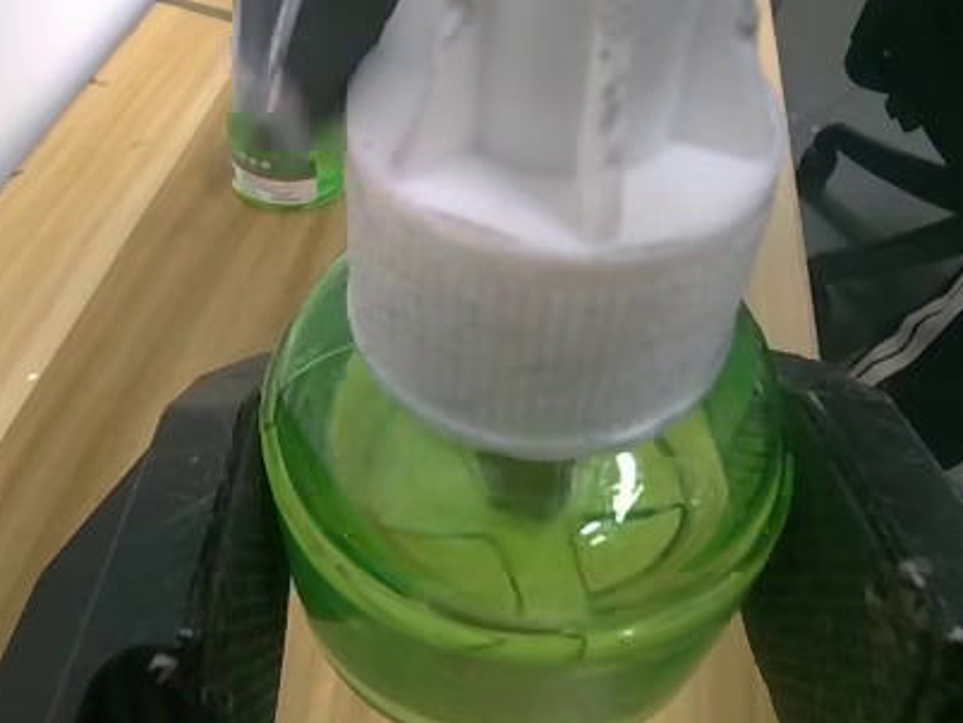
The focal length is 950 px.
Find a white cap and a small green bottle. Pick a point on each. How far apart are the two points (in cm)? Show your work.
White cap: at (544, 173), depth ≈ 5.5 cm
Small green bottle: at (497, 649), depth ≈ 6.6 cm
Gap in the image plane ≈ 3.2 cm
Depth gap = 6.6 - 5.5 = 1.1 cm
Straight-line distance = √(gap in the image plane² + depth gap²) = √(3.2² + 1.1²) = 3.4 cm
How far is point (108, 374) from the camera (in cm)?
26.2
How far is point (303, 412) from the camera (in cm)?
7.2
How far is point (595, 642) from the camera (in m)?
0.066
